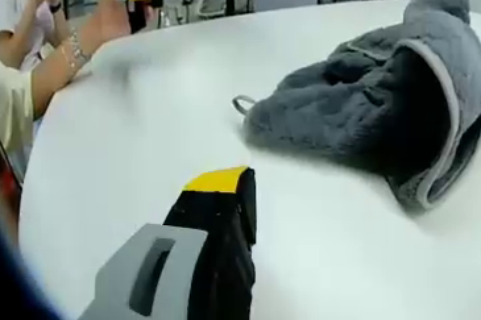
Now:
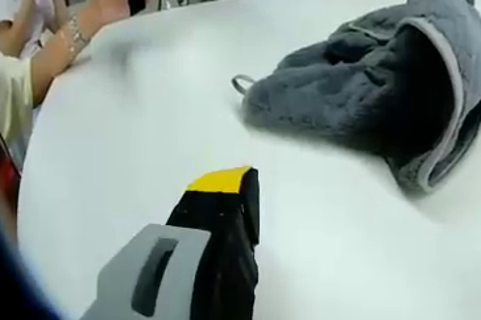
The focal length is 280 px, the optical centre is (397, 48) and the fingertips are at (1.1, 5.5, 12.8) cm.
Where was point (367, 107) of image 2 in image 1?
[366, 127]
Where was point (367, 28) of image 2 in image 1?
[365, 48]
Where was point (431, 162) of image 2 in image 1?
[429, 180]
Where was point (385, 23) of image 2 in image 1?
[382, 43]
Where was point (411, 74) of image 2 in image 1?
[409, 94]
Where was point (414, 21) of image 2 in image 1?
[410, 43]
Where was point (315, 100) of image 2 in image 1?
[315, 121]
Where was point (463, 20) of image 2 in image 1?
[458, 40]
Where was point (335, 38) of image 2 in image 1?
[334, 59]
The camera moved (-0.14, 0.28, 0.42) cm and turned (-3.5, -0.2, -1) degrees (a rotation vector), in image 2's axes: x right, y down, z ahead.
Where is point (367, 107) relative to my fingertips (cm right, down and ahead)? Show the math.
Match in image 1: (366, 127)
Lens distortion: small
With the camera's turn undone = (366, 127) rotated by (3.5, 0.2, 1) degrees = (366, 108)
Shift in x = 366 - 367 = -1 px, too small to triangulate
Depth ≈ 20.6 cm
Right of the camera = (x - centre x) · depth / focal length = (367 - 397) · 20.6 / 280 = -2.2 cm
Down from the camera = (y - centre y) · depth / focal length = (107 - 48) · 20.6 / 280 = 4.3 cm
From the fingertips = (right, down, depth) - fingertips = (-2.2, 4.3, 20.6) - (1.1, 5.5, 12.8) = (-3.3, -1.2, 7.8) cm
Between the fingers? no
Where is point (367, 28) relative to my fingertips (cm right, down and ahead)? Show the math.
Match in image 1: (365, 48)
Lens distortion: small
With the camera's turn undone = (365, 48) rotated by (3.5, 0.2, 1) degrees = (366, 30)
Shift in y = 30 - 28 = 2 px, too small to triangulate
Depth ≈ 31.6 cm
Right of the camera = (x - centre x) · depth / focal length = (367 - 397) · 31.6 / 280 = -3.4 cm
Down from the camera = (y - centre y) · depth / focal length = (28 - 48) · 31.6 / 280 = -2.3 cm
From the fingertips = (right, down, depth) - fingertips = (-3.4, -2.3, 31.6) - (1.1, 5.5, 12.8) = (-4.5, -7.8, 18.8) cm
Between the fingers? no
